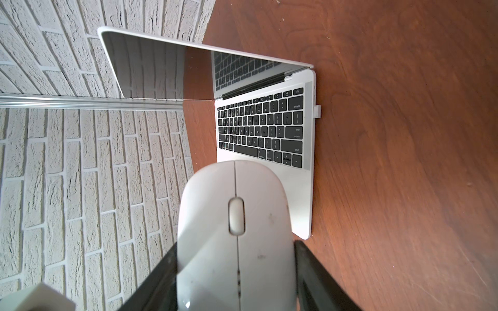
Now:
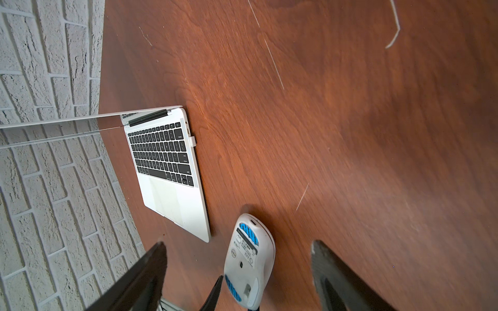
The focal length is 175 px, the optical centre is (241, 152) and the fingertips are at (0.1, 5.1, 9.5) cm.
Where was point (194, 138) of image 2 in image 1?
[320, 107]
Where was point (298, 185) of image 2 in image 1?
out of view
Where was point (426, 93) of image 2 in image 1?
out of view
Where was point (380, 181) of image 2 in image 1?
out of view
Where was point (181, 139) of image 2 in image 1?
[298, 109]
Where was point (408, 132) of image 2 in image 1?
out of view
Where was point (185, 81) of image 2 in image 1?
[324, 35]
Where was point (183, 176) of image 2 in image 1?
[286, 154]
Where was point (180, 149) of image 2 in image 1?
[292, 122]
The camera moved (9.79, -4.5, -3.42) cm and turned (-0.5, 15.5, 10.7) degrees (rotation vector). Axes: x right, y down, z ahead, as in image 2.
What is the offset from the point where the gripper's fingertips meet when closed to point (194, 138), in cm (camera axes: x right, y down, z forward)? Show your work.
In image 1: (320, 107)
Lens distortion: small
With the camera's turn undone = (320, 107) rotated by (0.5, -15.5, -10.7) degrees = (260, 100)
Parallax in x = 260 - 194 = 66 px
Pixels from centre = 260 - 241 = 19 px
Depth = (focal length · move right - pixels from centre · move ahead) / parallax = (175 · 9.79 - 19 · (-3.42)) / 66 = (1713.25 - (-64.98)) / 66 = 1778.23 / 66 = 26.9 cm
Right of the camera = (x - centre x) · depth / focal length = (194 - 241) · 26.9 / 175 = -7.2 cm
Down from the camera = (y - centre y) · depth / focal length = (138 - 152) · 26.9 / 175 = -2.2 cm
Offset = (right, down, depth) - fingertips = (-7.2, -2.2, 26.9) - (0.1, 5.1, 9.5) = (-7.3, -7.3, 17.4) cm
Would the fingertips close on that exact spot? no
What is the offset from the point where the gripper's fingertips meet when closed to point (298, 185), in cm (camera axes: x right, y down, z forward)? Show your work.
In image 1: out of view, so can't triangulate
Depth by eye ≈ 17.1 cm
Right of the camera ≈ 5.7 cm
Down from the camera ≈ 3.0 cm
Offset = (right, down, depth) - fingertips = (5.7, 3.0, 17.1) - (0.1, 5.1, 9.5) = (5.6, -2.1, 7.6) cm
Would the fingertips close on that exact spot? no
